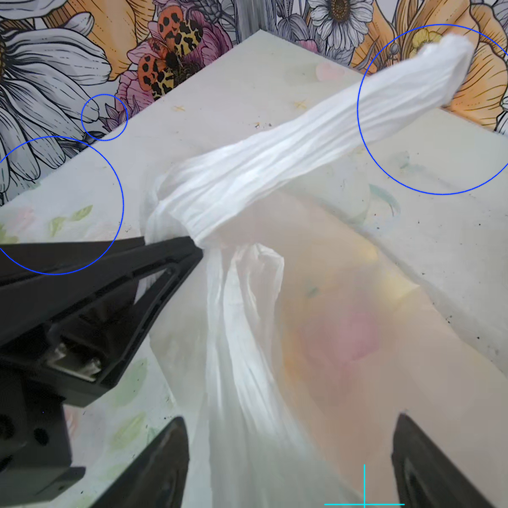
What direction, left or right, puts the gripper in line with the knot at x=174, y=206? Left
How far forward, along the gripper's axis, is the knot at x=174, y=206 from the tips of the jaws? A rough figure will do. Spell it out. Six centimetres
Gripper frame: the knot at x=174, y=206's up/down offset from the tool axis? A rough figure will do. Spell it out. Up five centimetres
